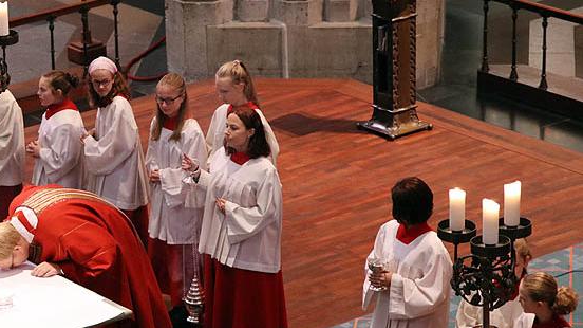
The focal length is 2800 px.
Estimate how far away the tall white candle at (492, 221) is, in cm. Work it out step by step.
Edges: (490, 199), (490, 245)
Physical size ≈ 18.1 cm
Apparent size = 245 − 199 = 46 px
Distance = focal length × physical size ÷ apparent size = 2800 × 18.1 ÷ 46 = 1101.7 cm
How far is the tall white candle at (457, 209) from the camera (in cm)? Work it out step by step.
Edges: (457, 187), (457, 231)
Physical size ≈ 18.0 cm
Apparent size = 231 − 187 = 44 px
Distance = focal length × physical size ÷ apparent size = 2800 × 18.0 ÷ 44 = 1145.5 cm
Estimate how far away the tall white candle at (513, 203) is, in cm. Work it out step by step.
Edges: (512, 181), (512, 226)
Physical size ≈ 17.9 cm
Apparent size = 226 − 181 = 45 px
Distance = focal length × physical size ÷ apparent size = 2800 × 17.9 ÷ 45 = 1113.8 cm
